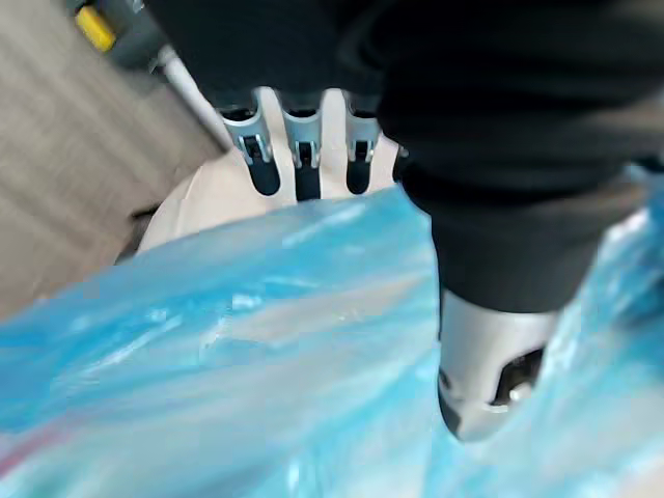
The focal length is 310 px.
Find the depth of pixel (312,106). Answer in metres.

0.132

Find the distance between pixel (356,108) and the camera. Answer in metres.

0.125

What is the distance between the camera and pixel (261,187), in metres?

0.179

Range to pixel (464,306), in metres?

0.062

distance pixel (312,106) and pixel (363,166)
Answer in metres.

0.045

